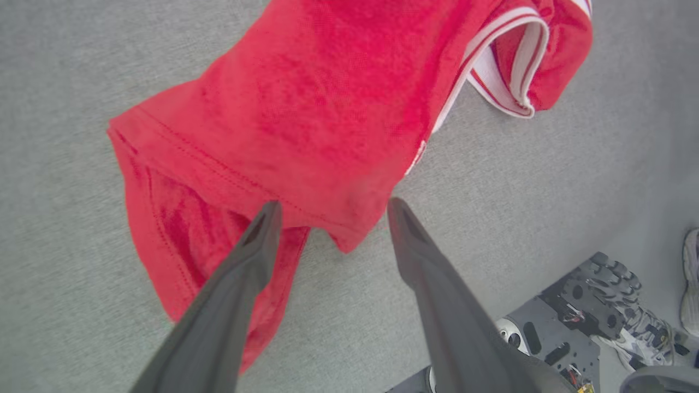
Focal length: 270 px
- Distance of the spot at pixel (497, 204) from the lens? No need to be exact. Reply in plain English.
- In camera coordinates, the spot at pixel (497, 204) has a depth of 8 in.
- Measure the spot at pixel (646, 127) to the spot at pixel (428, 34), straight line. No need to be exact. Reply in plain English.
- The estimated distance from the spot at pixel (428, 34) to the spot at pixel (646, 127) is 10 in.
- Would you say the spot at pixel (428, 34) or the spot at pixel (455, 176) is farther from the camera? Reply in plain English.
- Of the spot at pixel (428, 34) and the spot at pixel (455, 176), the more distant from the viewpoint is the spot at pixel (455, 176).
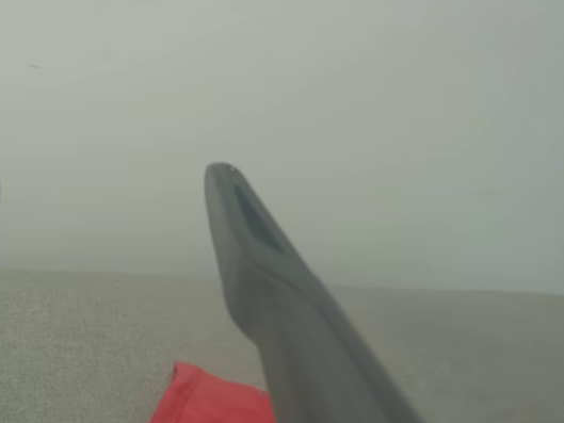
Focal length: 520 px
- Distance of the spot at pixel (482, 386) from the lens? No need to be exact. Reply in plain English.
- In camera coordinates, the spot at pixel (482, 386) has a depth of 18 in.
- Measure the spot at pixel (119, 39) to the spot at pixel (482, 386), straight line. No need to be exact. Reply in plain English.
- The estimated distance from the spot at pixel (482, 386) to the spot at pixel (119, 39) is 17 in.
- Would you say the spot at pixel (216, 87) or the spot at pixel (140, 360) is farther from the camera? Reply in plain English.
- Of the spot at pixel (216, 87) and the spot at pixel (140, 360), the more distant from the viewpoint is the spot at pixel (216, 87).
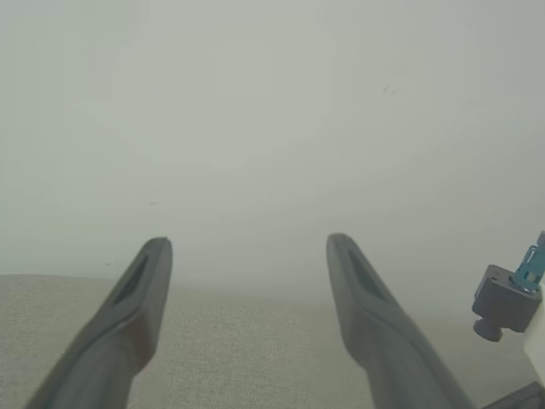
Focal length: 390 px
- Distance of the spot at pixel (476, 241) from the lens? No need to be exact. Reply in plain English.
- In camera coordinates, the spot at pixel (476, 241) has a depth of 23 in.
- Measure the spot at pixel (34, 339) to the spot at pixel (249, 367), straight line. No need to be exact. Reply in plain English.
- The estimated distance from the spot at pixel (249, 367) to the spot at pixel (34, 339) is 8 in.
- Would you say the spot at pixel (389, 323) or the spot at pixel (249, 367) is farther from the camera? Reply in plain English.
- Of the spot at pixel (389, 323) and the spot at pixel (249, 367), the more distant from the viewpoint is the spot at pixel (249, 367).
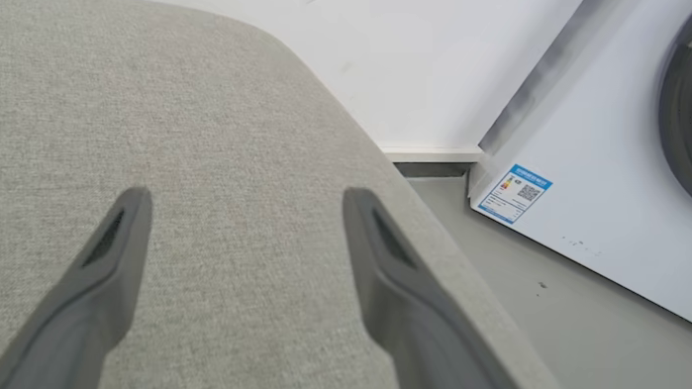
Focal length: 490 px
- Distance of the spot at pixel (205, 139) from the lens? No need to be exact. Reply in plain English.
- In camera coordinates, the spot at pixel (205, 139) has a depth of 10 in.
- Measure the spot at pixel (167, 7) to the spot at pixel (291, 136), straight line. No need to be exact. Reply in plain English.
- The estimated distance from the spot at pixel (291, 136) to the spot at pixel (167, 7) is 7 in.
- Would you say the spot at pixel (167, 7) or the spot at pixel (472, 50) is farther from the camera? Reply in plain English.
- Of the spot at pixel (167, 7) and the spot at pixel (472, 50), the more distant from the viewpoint is the spot at pixel (472, 50).
